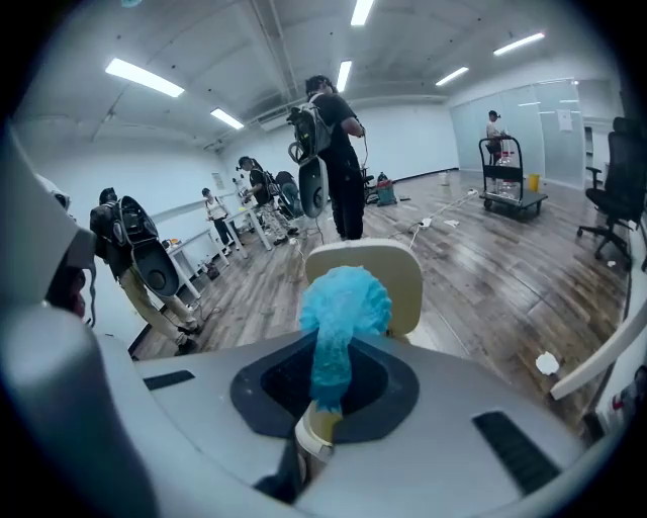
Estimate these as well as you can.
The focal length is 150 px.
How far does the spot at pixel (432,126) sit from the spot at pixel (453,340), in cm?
650cm
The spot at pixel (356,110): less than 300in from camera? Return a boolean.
True
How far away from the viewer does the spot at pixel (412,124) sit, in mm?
3825mm
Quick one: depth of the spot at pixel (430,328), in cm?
64cm
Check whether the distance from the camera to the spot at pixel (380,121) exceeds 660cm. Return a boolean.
False
